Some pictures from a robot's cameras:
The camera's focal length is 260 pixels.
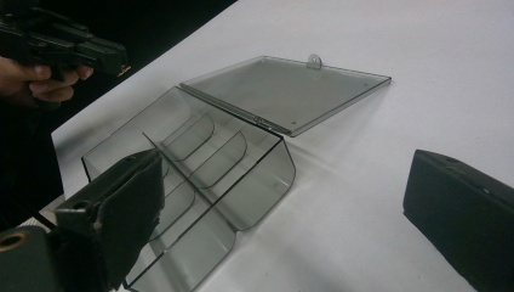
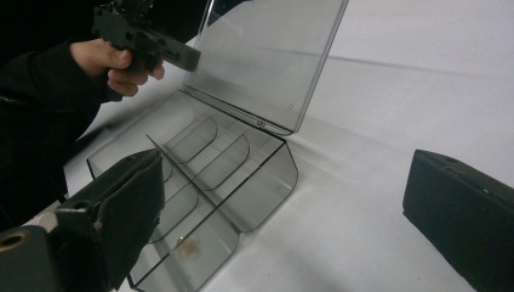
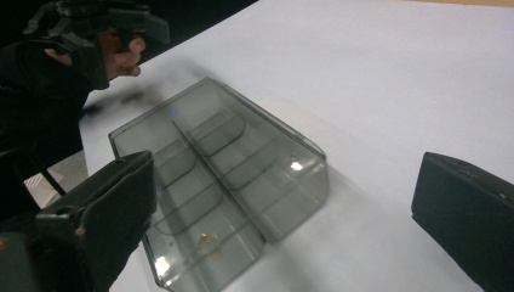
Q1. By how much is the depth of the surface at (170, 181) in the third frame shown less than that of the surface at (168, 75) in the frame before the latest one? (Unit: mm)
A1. 221 mm.

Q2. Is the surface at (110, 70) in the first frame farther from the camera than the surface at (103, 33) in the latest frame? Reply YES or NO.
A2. NO.

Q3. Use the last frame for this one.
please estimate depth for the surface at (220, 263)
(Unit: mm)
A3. 158 mm.

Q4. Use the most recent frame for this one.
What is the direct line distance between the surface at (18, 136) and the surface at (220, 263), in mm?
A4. 373 mm.

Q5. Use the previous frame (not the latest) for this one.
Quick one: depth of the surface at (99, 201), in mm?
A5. 58 mm.

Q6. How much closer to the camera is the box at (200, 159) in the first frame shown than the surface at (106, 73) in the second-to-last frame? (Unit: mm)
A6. 84 mm.

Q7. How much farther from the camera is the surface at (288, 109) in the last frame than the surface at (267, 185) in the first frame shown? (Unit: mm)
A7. 114 mm.

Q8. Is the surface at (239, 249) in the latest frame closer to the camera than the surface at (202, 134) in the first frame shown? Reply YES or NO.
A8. YES.

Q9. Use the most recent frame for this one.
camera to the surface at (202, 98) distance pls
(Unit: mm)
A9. 299 mm.

